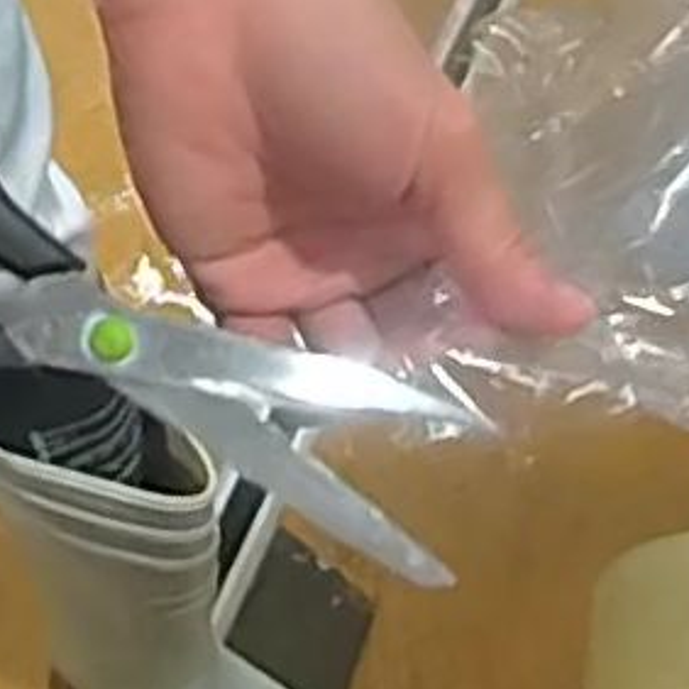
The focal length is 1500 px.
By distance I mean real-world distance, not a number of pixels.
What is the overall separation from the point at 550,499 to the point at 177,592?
0.40 metres

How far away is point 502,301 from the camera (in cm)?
35.7

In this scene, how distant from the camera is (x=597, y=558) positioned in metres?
1.21

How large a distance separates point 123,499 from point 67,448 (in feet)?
0.14

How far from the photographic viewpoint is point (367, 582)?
123.0cm

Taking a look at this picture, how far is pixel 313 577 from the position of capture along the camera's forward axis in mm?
1242

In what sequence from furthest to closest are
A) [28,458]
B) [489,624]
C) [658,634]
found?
1. [489,624]
2. [28,458]
3. [658,634]

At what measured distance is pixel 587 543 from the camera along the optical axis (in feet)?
4.04

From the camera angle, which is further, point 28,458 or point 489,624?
point 489,624

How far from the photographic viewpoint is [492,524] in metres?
1.27

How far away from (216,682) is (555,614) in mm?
285

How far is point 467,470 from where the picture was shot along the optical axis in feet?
4.28

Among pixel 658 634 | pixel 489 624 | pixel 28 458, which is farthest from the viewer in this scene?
pixel 489 624

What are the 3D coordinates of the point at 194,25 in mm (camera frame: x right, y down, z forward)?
(-34, -72, 338)

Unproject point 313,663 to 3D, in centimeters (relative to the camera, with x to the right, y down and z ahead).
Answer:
(-2.4, 25.6, 122.4)

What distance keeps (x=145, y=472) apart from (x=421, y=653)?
0.45 m

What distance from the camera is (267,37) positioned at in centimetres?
33.7

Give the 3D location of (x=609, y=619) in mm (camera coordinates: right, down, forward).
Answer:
(80, 83, 455)

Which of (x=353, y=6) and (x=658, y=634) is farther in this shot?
(x=658, y=634)

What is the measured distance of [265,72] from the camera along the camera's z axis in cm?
34.1

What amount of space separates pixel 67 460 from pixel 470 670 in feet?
1.58

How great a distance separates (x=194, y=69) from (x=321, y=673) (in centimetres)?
93.7

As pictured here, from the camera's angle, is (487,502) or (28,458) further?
(487,502)
